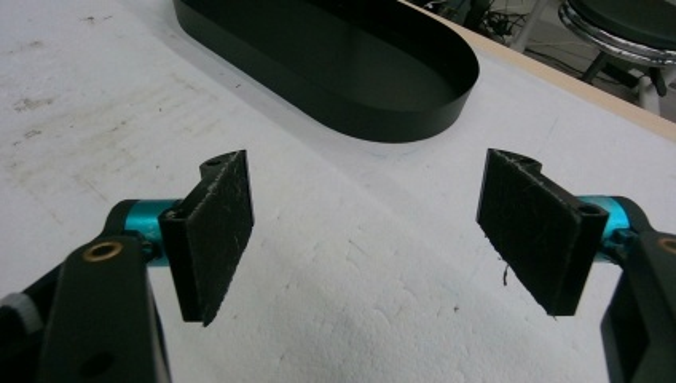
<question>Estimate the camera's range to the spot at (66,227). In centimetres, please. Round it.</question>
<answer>About 18 centimetres from the camera.</answer>
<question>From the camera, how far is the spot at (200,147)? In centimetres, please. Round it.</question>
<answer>About 22 centimetres.</answer>
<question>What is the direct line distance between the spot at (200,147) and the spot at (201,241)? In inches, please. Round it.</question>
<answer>Estimated: 6 inches.</answer>
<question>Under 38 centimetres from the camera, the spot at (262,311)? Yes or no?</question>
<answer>Yes</answer>
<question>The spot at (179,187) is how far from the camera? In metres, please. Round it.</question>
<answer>0.20 metres, roughly.</answer>
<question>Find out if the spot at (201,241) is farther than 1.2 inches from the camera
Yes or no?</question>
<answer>Yes</answer>
